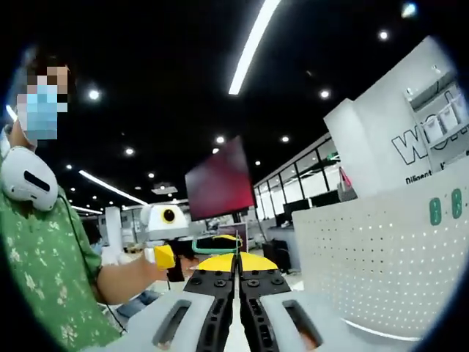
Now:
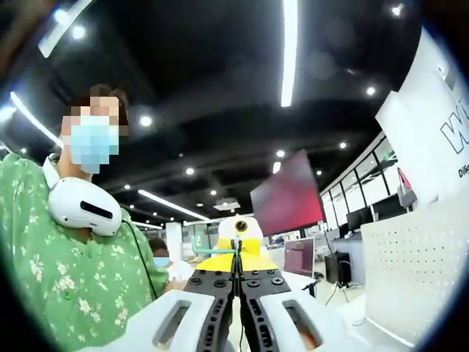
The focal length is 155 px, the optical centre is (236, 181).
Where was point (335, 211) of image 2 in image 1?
[272, 201]
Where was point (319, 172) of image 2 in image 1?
[257, 162]
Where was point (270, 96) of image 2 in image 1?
[220, 82]
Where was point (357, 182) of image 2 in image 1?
[296, 176]
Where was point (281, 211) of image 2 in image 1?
[214, 195]
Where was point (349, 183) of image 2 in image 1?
[288, 176]
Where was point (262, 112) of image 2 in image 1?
[210, 98]
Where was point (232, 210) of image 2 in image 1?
[170, 195]
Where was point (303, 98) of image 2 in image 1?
[253, 89]
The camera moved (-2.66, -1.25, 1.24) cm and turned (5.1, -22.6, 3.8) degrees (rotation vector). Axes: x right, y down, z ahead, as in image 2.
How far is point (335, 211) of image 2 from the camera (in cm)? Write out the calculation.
In image 1: (272, 201)
Lens distortion: too large to triangulate
Estimated depth ≈ 508.7 cm
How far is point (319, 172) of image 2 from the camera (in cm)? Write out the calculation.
In image 1: (257, 162)
Lens distortion: too large to triangulate
Estimated depth ≈ 448.4 cm
